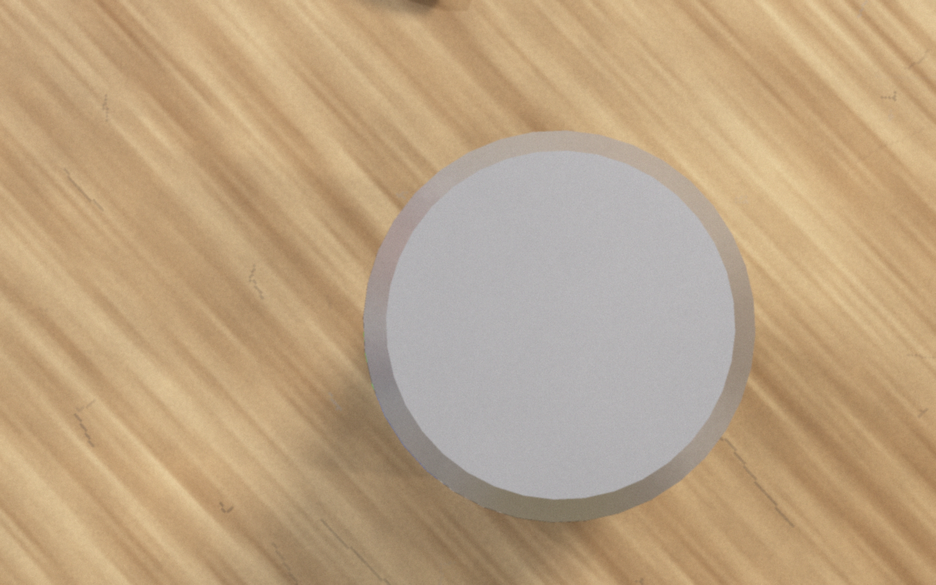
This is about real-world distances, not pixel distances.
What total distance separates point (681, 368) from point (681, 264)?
0.02 m

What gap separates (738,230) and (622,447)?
13.6 centimetres

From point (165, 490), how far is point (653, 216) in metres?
0.17

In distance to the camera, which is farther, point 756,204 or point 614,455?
point 756,204

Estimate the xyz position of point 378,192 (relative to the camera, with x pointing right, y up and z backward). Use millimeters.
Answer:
(-21, 24, -416)

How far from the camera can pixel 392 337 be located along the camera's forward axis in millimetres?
292

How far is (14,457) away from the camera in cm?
41.2

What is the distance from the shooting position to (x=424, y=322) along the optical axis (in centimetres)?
29.2

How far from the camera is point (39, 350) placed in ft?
1.36

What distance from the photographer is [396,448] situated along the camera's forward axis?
16.23 inches

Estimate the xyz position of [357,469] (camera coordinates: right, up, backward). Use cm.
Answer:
(-2.6, -4.1, -41.2)

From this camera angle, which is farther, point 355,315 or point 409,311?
point 355,315

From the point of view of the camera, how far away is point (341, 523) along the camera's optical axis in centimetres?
41.1

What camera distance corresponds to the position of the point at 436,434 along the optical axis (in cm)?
29.1

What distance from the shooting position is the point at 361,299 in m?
0.41

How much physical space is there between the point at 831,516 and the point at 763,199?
2.99 inches

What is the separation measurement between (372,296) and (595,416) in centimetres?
4.2

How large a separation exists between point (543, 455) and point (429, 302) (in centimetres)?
3.2

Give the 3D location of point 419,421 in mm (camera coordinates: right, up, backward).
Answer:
(-8, -21, -291)

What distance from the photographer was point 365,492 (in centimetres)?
41.2

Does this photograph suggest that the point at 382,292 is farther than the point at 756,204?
No
